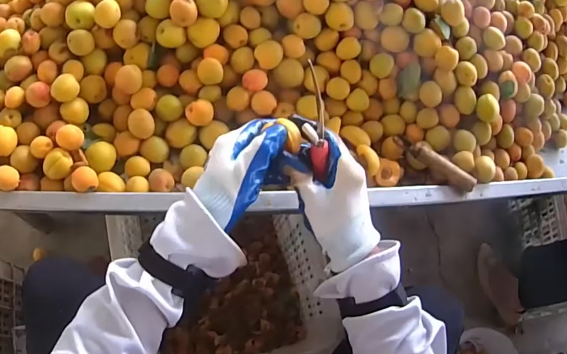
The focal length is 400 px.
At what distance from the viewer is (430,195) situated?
1.844ft

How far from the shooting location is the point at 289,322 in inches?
32.91

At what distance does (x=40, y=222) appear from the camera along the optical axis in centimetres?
81.7

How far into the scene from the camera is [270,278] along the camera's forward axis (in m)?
0.862

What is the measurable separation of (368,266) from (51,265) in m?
0.827

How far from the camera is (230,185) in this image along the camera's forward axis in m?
0.363

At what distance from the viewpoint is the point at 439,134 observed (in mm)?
614

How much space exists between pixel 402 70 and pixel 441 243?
58.3cm

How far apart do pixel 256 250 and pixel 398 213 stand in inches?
15.77

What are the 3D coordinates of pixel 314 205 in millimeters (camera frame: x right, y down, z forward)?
(31, 28, 390)

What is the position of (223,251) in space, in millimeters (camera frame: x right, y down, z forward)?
(-55, 70, 367)

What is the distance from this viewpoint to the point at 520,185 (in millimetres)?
590

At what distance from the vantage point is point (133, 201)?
0.510 metres

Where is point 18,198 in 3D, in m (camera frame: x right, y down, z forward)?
(-0.358, 0.035, 0.461)

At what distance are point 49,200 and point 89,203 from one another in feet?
0.191

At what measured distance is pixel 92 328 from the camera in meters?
0.338
